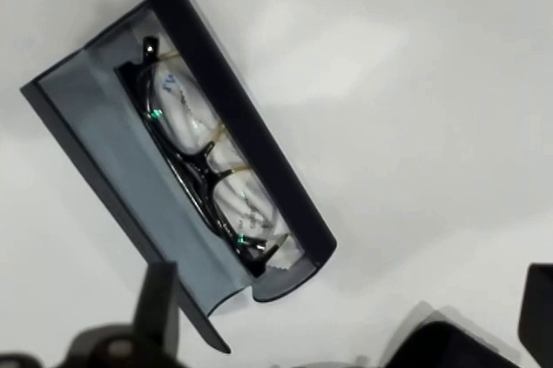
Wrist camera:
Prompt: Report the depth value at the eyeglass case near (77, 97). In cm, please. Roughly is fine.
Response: 33

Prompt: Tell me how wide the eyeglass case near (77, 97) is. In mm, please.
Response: 93

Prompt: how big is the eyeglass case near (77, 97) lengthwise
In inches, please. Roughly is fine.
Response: 7

